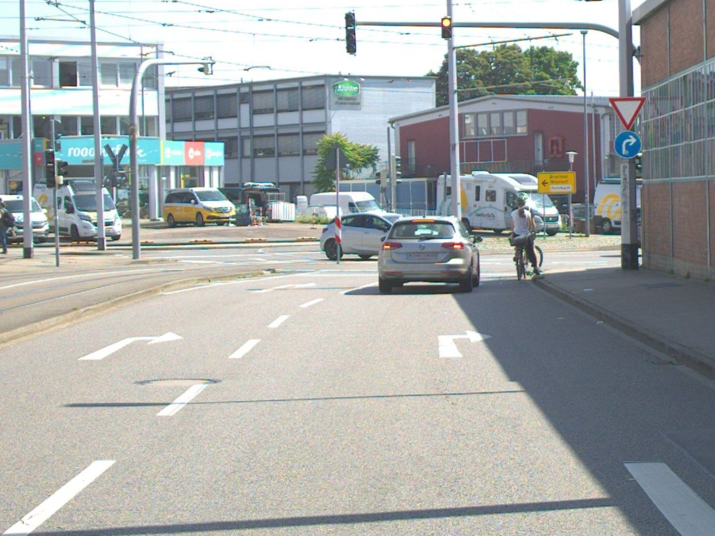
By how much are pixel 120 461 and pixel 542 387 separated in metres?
6.02

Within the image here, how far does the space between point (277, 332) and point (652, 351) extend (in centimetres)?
570

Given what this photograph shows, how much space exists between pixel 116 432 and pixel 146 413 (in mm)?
1389

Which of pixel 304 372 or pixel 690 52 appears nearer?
pixel 304 372

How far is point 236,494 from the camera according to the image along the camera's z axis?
11.3 m

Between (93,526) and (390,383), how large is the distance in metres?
8.50

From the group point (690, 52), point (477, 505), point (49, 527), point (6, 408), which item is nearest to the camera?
point (49, 527)

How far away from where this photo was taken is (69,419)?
50.9 feet

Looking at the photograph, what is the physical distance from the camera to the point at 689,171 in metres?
40.6

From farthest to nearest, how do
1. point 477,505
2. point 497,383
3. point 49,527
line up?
1. point 497,383
2. point 477,505
3. point 49,527

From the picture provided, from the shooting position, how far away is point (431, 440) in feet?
45.3

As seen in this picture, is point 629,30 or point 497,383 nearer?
point 497,383

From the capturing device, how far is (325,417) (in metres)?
15.6

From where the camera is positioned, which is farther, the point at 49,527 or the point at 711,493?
the point at 711,493

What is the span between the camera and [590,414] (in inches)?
612

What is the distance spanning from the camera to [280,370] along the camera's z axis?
20.0 metres

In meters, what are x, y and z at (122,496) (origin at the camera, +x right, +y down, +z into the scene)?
(-1.28, 1.24, 11.26)

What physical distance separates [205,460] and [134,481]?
43.2 inches

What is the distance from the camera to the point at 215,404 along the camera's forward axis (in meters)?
16.5

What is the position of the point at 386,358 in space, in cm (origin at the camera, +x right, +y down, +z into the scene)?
(31, 94, 2171)

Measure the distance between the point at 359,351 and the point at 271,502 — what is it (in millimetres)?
11786

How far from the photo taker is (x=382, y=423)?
1508cm

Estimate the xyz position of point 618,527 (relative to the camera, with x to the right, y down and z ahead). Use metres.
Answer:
(1.27, 1.26, 9.99)
